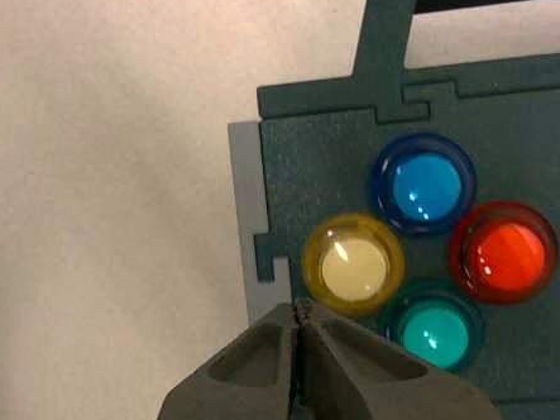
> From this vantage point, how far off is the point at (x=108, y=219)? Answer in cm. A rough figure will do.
27cm
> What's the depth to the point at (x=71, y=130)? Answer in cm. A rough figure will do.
27cm
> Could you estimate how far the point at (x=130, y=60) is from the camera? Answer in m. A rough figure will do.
0.26m
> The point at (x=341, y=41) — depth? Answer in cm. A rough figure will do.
25cm
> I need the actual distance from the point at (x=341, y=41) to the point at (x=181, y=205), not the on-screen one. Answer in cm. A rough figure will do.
11cm
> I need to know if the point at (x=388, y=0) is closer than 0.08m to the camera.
no
